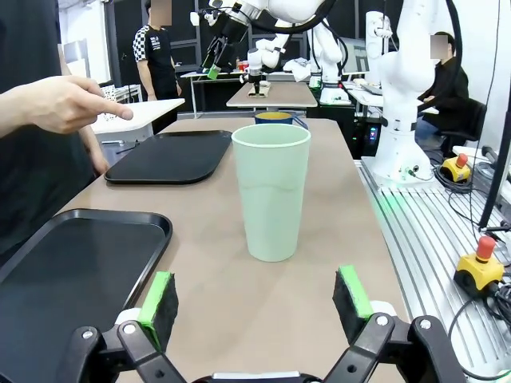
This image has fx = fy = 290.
Q: The tumbler: how long? A rough figure will do.
A: around 17cm
Q: Does a 20cm opening suffice to grasp the tumbler across its width? Answer yes or no.
A: yes
